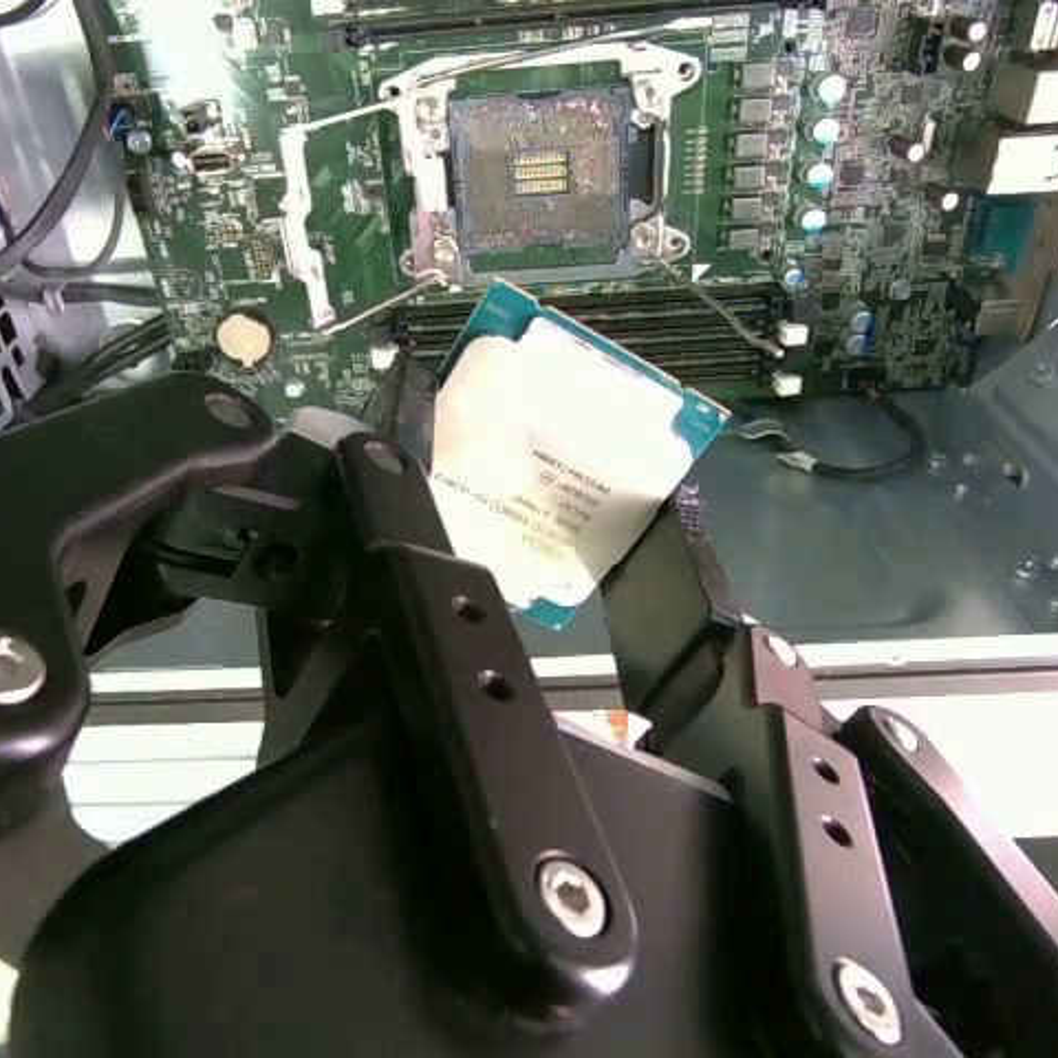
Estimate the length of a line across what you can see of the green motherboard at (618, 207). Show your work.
True span ≈ 29.1 cm
Edge pixels: (135, 207), (979, 207)
Apparent span = 979 − 135 = 844 px
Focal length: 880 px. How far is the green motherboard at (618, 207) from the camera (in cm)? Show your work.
Distance = focal length × true span / apparent span = 880 × 29.1 / 844 = 30.3 cm
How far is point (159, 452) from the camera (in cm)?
9.1
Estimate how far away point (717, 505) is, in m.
0.29
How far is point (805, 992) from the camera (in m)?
0.07
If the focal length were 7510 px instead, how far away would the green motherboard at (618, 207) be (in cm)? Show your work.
Distance = focal length × true span / apparent span = 7510 × 29.1 / 844 = 258.9 cm
